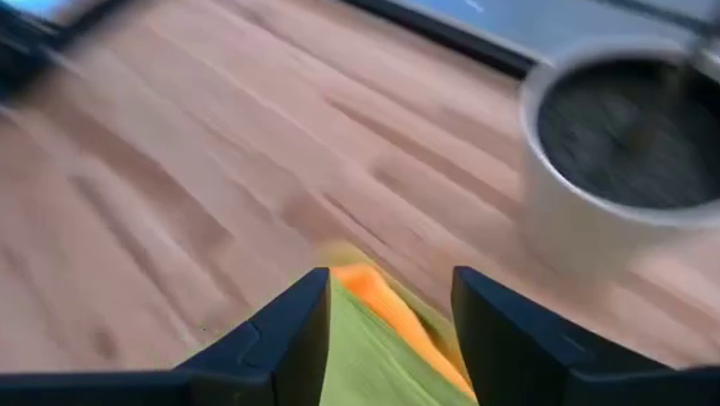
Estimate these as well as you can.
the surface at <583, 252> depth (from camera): 29 cm
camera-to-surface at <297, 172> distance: 44 cm
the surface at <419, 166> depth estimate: 42 cm
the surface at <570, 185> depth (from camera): 23 cm
